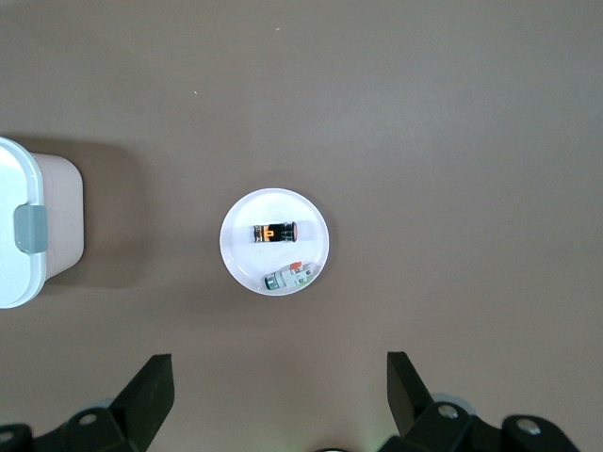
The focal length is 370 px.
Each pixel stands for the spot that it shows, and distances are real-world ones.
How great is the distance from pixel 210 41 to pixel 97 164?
282 millimetres

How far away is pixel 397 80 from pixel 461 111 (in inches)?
4.57

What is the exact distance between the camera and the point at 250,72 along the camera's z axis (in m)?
0.59

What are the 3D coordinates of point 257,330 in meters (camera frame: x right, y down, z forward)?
(-0.083, 0.187, 0.659)

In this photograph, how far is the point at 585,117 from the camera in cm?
58.3

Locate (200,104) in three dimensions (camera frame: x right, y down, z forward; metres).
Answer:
(-0.172, -0.203, 0.602)

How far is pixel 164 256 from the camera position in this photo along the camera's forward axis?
645mm

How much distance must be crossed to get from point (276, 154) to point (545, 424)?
55.5cm

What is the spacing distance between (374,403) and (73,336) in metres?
0.57

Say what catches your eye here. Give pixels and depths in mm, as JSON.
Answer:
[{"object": "orange switch", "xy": [275, 232], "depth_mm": 599}, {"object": "pink plate", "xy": [240, 250], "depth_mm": 630}]

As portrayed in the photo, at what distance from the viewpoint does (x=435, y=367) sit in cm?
65.8

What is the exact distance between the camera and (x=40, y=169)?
19.25 inches

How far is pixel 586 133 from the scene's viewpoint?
0.59 m

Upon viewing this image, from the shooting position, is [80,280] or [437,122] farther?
[80,280]

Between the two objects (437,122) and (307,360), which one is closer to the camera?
(437,122)

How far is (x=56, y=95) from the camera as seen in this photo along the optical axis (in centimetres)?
60.8

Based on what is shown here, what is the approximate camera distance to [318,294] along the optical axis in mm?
645

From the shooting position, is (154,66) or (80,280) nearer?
(154,66)
